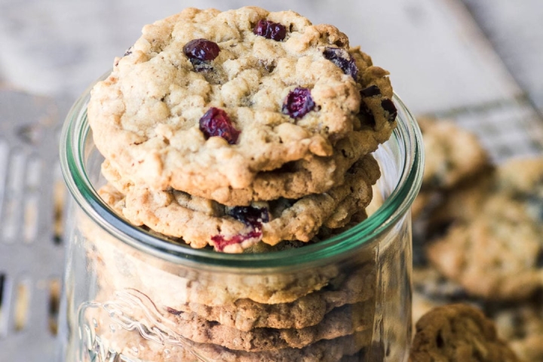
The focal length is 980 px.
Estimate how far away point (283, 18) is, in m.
0.304
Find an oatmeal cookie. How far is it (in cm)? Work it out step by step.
Pixel: (233, 99)
Opposite edges: (88, 118), (387, 77)
Size in the image = sqrt((387 - 88)^2 + (118 - 77)^2) = 302 px
Real size ≈ 8.5 cm
Distance = focal length * real size / size in the image = 980 * 8.5 / 302 = 27.6 cm
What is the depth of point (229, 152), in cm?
25.2
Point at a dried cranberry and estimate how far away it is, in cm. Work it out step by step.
Pixel: (234, 239)
Opposite edges: (213, 243), (261, 233)
Size in the image = sqrt((261 - 213)^2 + (243 - 233)^2) = 49 px
Real size ≈ 1.3 cm
Distance = focal length * real size / size in the image = 980 * 1.3 / 49 = 26.0 cm
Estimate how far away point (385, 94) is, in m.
0.286
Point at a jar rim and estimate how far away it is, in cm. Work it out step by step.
Pixel: (240, 260)
Opposite edges: (72, 194), (409, 206)
Size in the image = sqrt((409 - 72)^2 + (206 - 194)^2) = 337 px
Real size ≈ 9.3 cm
Distance = focal length * real size / size in the image = 980 * 9.3 / 337 = 27.0 cm
